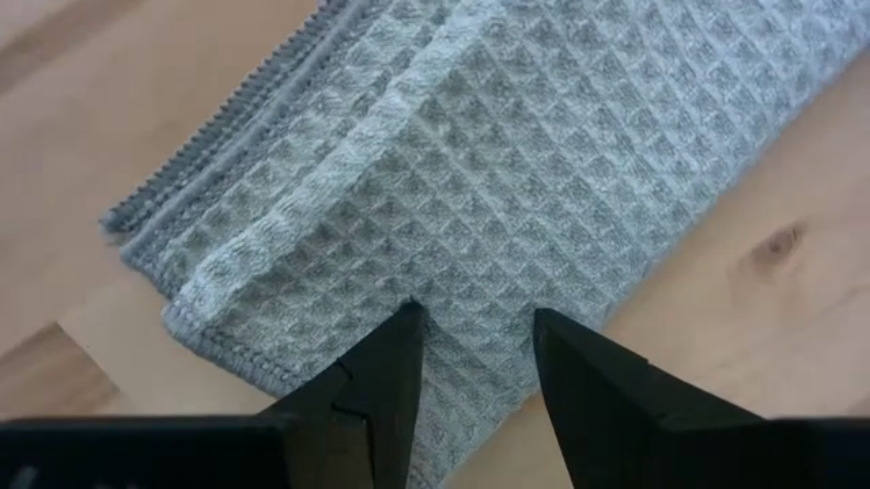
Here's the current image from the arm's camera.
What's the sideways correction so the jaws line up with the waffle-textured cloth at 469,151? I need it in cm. 0.3 to the left
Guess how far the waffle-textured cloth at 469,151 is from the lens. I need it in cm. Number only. 10.1
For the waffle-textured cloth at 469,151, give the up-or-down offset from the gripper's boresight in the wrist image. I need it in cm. 4.2 up
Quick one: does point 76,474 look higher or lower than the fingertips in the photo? lower
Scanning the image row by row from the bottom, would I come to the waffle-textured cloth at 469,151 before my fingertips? no
